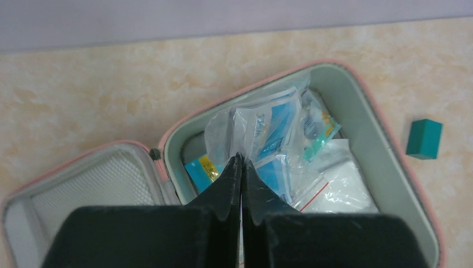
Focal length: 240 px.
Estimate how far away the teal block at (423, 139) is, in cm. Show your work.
Physical size ≈ 5.4 cm
Edges: (420, 158), (428, 119)
Size in the image = √((428 − 420)² + (158 − 119)²) = 40 px
Depth = focal length × physical size / size in the image = 240 × 5.4 / 40 = 32.4 cm
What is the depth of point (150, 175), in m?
0.217
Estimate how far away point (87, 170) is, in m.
0.235
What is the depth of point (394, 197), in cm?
27.5
